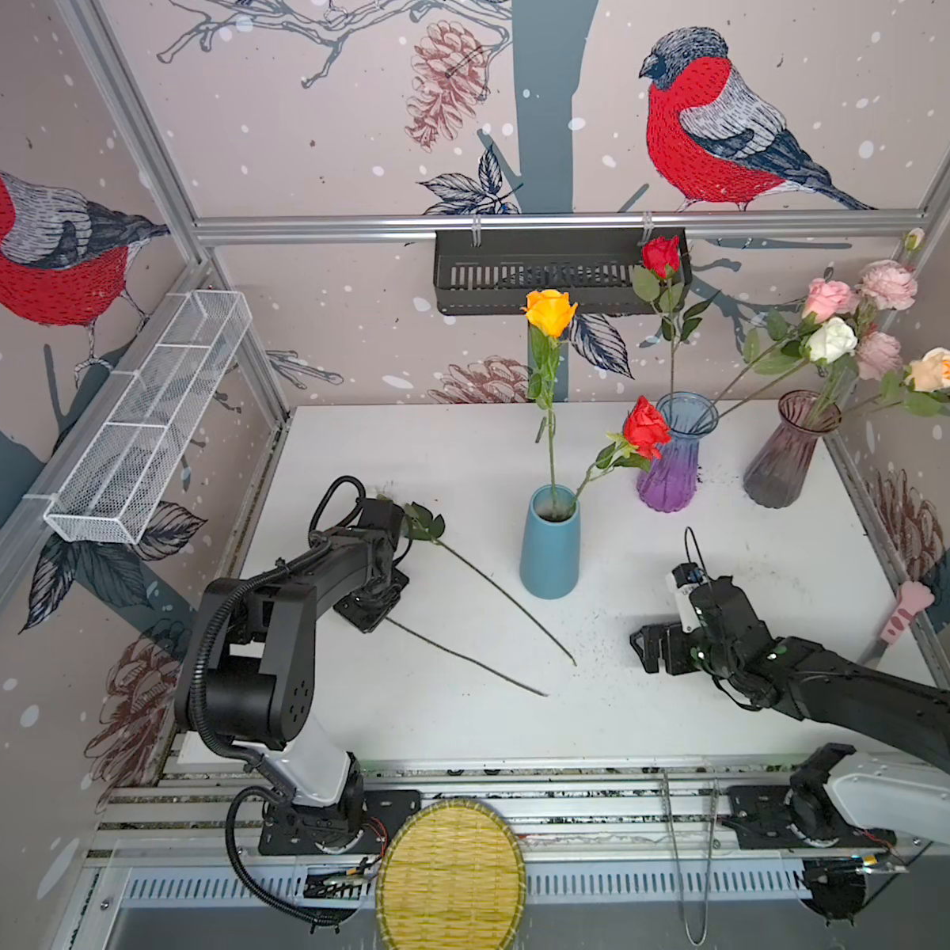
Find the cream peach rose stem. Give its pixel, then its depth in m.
(926, 385), 0.690 m
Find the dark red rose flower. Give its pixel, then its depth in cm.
(658, 279), 87.0 cm
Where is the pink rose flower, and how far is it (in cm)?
(825, 300), 77.5 cm
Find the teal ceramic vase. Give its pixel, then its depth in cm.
(550, 549), 85.3 cm
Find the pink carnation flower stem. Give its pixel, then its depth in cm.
(878, 355), 86.3 cm
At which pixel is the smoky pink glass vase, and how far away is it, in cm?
(777, 470), 101.4 cm
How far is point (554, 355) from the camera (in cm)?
77.6
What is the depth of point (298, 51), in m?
0.80
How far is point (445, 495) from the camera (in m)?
1.10
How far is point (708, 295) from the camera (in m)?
1.10
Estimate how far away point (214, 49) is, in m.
0.80
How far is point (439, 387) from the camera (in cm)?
126.0
